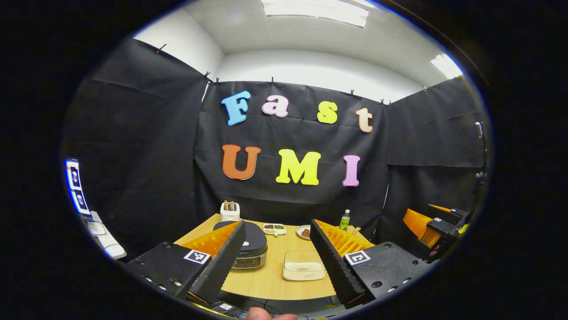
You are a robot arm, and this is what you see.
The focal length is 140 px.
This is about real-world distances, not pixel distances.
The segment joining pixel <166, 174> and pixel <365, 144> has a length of 157.7 centimetres.
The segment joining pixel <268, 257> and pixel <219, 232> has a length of 60.6 centimetres.
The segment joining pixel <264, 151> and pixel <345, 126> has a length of 71.3 centimetres.
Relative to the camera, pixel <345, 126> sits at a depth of 106.3 centimetres.
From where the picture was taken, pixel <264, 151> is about 109.7 centimetres away.
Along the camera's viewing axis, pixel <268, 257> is 52.8 centimetres out.
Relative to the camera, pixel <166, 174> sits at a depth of 77.7 centimetres.
